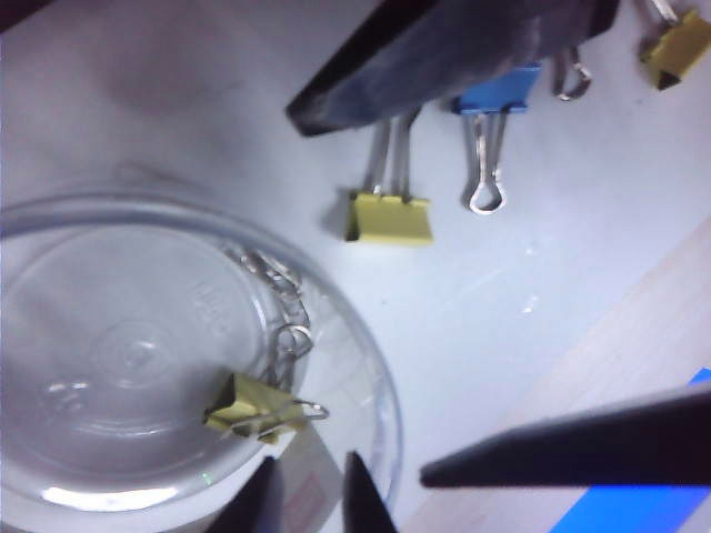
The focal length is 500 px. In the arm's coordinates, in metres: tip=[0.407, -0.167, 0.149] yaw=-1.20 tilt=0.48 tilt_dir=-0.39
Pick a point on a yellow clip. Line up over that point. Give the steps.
Yellow clip: pixel (250, 408)
Going straight down, the gripper lands at: (264, 357)
Error right in the image ~ -0.006 m
Error up in the image ~ -0.010 m
Image right, in the arm's axes = (cos(yaw), sin(yaw)) = (cos(-1.20), sin(-1.20)) = (0.362, -0.932)
Image up, in the arm's axes = (-sin(yaw), cos(yaw)) = (0.932, 0.362)
Move = error right * image right + error up * image up = -0.006 * (0.362, -0.932) + (-0.010) * (0.932, 0.362) = (-0.011, 0.002) m
New position = tip + move = (0.407, -0.167) + (-0.011, 0.002) = (0.396, -0.165) m
Length of the move = sqrt((-0.011)**2 + 0.002**2) = 0.011 m
Lined up already (within 0.02 m)? 0.011 < 0.02, so yes
